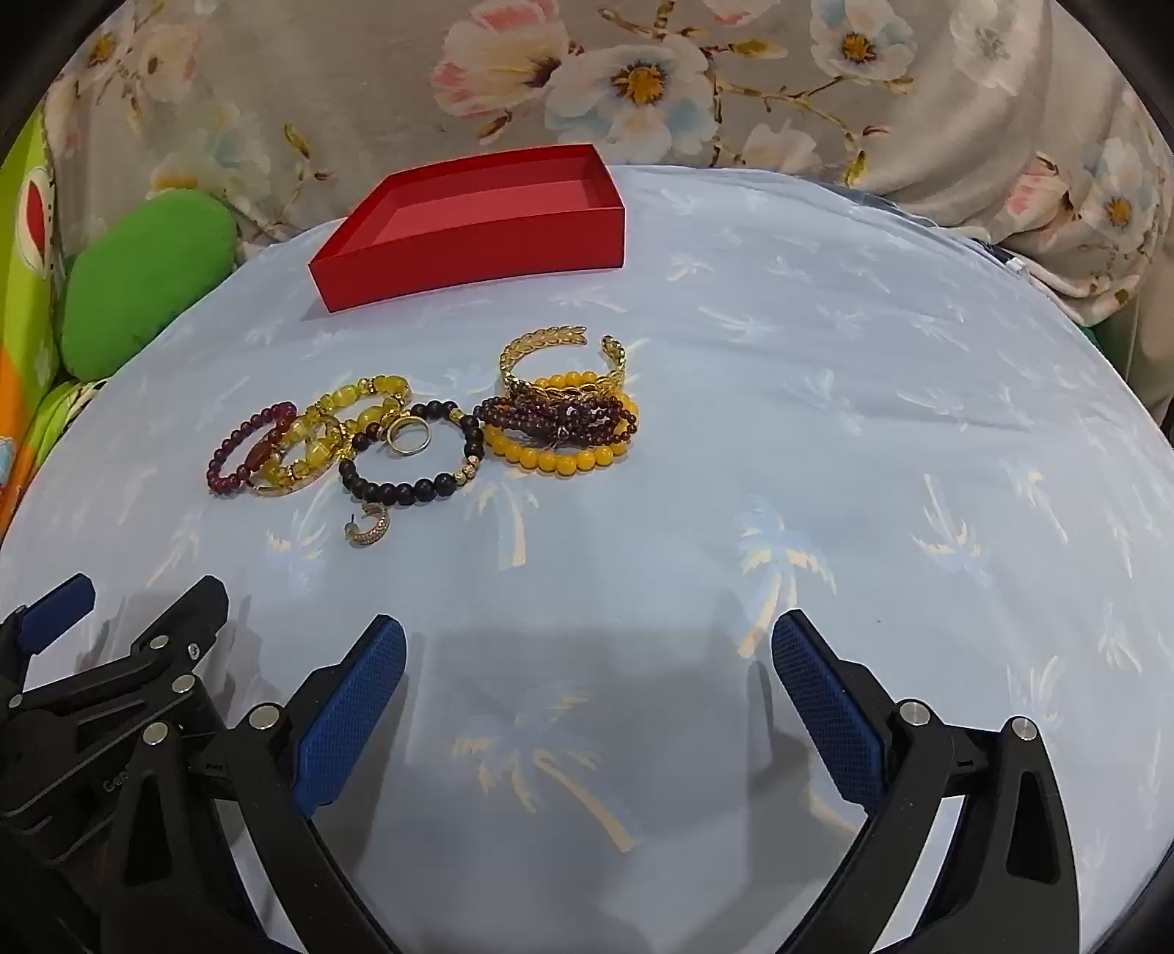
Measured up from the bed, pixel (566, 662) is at 0.000 metres.
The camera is 0.126 metres above the bed.
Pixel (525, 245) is 0.022 metres above the bed.
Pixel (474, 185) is 0.033 metres above the bed.
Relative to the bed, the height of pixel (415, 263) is 0.022 metres.
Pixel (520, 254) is 0.015 metres above the bed.
